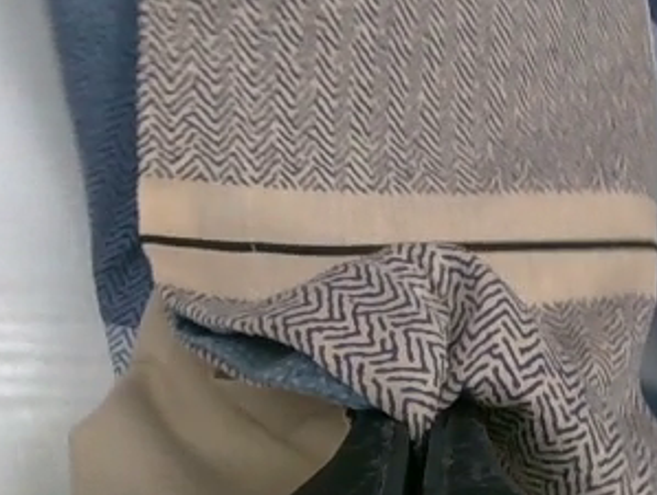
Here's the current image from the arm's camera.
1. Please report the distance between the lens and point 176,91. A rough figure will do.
About 19 cm.
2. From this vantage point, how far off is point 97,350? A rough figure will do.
About 20 cm.
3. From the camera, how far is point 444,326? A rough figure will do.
About 14 cm.
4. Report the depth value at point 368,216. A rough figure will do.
About 18 cm.
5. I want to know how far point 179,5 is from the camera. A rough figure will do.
About 19 cm.
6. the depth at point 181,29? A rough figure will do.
About 19 cm.
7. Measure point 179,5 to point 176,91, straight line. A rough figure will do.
About 2 cm.
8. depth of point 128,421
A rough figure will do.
About 19 cm.
